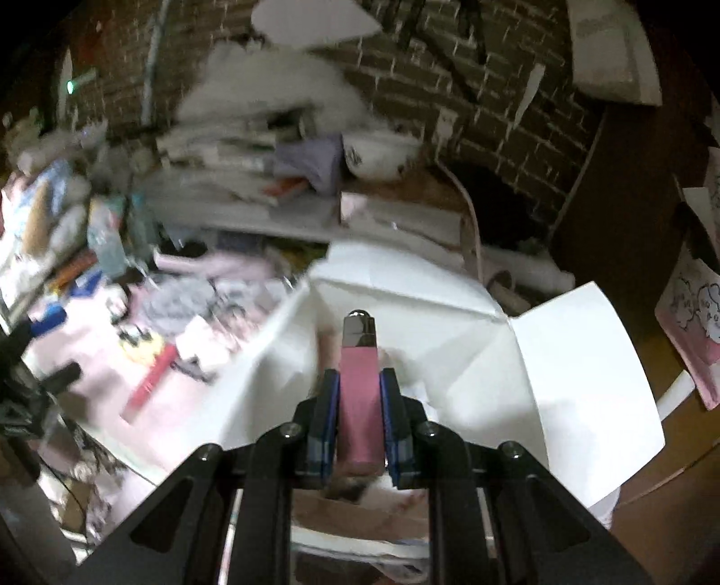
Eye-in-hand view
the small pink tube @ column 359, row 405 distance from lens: 0.106m.
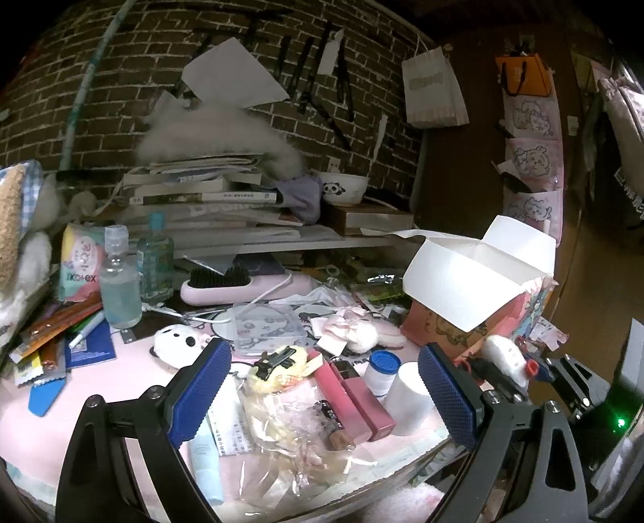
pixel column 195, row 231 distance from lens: 0.316m.
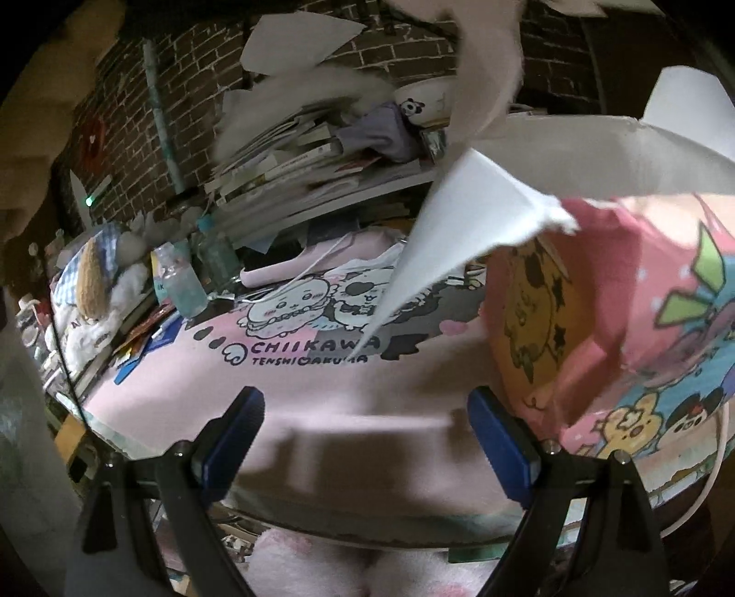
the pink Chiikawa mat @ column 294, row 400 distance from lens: 0.186m.
